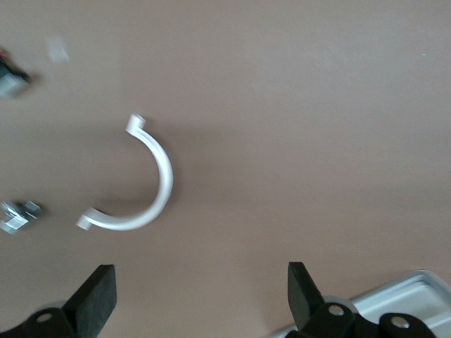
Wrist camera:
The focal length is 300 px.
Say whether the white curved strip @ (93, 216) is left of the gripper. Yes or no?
yes
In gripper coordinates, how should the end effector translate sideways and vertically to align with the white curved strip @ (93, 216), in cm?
18.6 cm to the left; 5.1 cm down
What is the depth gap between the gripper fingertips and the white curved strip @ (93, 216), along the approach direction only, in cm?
28.0 cm
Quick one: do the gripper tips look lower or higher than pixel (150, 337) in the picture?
higher
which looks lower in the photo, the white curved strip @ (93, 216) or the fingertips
the fingertips
